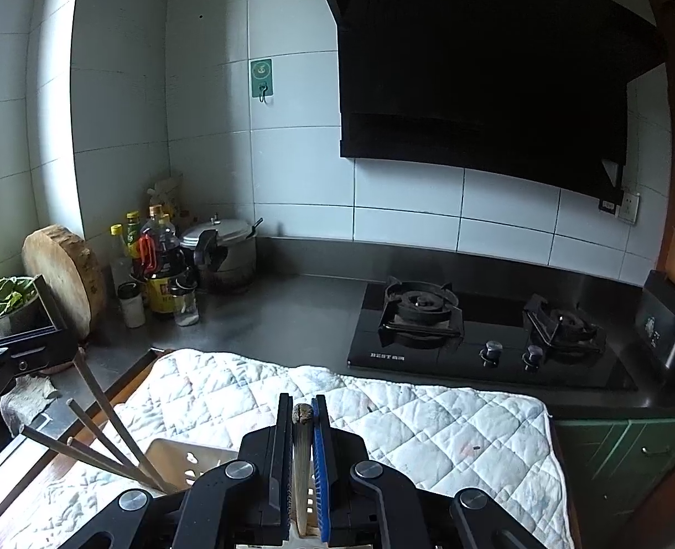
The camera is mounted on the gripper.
Input: Which is the more faraway one, the darker-tipped chopstick at (301, 457) or point (110, 263)? Tell me briefly.
Output: Farther: point (110, 263)
Input: Check: point (352, 99) nearer than 150cm to camera?
Output: yes
Input: Compare the depth of point (137, 150) and point (40, 358). Which is farther? Answer in a sentence.
Output: Point (137, 150) is farther.
Input: The steel counter at (276, 301) — depth? (Unit: centimetres) Answer in a sentence.
Output: I'd estimate 93.2cm.
Input: Camera distance of point (289, 117)? (Unit: centimetres) Tell me briefly.
Output: 97.8cm.
Input: Say the depth of point (216, 369). (Unit: centimetres) Answer in a sentence.
Output: The depth is 59.2cm.
Input: Please report the distance between the lens and point (302, 255). (Unit: centimetres) Tell me briefly.
Output: Roughly 110.0cm from the viewpoint.
